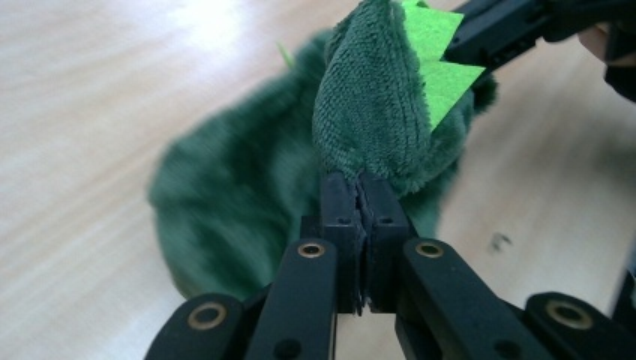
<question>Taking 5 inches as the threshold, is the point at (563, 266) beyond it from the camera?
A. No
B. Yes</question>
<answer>B. Yes</answer>
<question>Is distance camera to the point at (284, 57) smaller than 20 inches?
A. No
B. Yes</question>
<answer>B. Yes</answer>
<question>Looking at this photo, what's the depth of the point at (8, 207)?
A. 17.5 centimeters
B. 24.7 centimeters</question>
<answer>A. 17.5 centimeters</answer>
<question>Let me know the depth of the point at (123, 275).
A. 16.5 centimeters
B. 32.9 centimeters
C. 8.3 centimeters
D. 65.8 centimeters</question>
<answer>A. 16.5 centimeters</answer>
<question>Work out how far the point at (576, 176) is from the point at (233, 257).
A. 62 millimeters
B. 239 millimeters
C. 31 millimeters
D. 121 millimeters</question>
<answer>B. 239 millimeters</answer>
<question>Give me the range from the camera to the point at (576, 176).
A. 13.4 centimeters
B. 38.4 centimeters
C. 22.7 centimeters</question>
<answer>C. 22.7 centimeters</answer>
